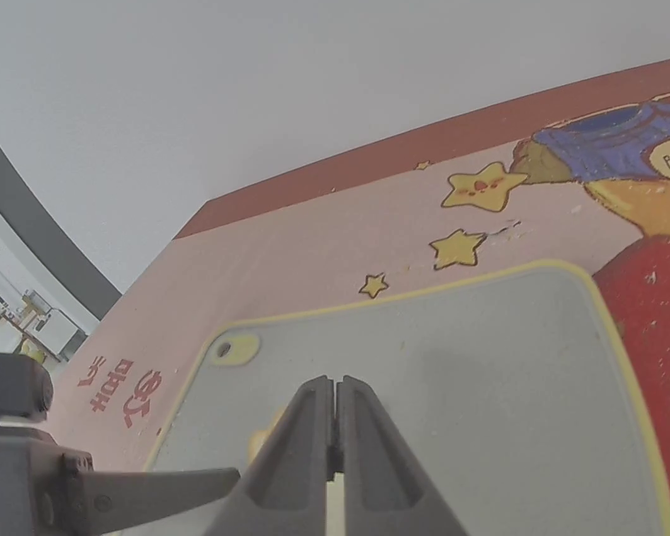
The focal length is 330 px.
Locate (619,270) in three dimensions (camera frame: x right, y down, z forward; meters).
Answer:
(0.141, 0.006, 0.131)

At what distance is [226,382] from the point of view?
211 mm

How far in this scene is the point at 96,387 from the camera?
0.290 meters

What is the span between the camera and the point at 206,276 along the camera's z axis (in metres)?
0.343

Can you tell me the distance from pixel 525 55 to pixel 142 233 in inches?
35.62

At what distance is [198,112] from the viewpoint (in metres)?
0.450

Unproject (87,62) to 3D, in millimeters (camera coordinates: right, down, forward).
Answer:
(-460, -358, 429)

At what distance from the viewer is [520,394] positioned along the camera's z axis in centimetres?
12.2

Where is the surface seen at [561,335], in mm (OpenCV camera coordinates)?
(100, 33, 127)

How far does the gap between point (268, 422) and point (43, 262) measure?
2675mm

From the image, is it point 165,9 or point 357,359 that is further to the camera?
point 165,9

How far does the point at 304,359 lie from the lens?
19.5 centimetres

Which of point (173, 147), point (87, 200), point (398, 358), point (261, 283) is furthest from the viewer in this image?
point (87, 200)

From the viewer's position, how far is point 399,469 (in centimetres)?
6.3

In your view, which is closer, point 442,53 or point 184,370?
point 184,370

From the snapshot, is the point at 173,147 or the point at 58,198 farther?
the point at 58,198

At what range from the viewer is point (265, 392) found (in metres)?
0.191

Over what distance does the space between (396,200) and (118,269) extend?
114.9 cm

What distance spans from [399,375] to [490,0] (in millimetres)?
347

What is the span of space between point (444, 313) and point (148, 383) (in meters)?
0.246

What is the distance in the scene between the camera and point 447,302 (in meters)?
0.174

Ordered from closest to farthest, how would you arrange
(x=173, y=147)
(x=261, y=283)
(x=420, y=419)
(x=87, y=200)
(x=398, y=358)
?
(x=420, y=419)
(x=398, y=358)
(x=261, y=283)
(x=173, y=147)
(x=87, y=200)

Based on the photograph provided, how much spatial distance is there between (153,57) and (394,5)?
14.63 inches
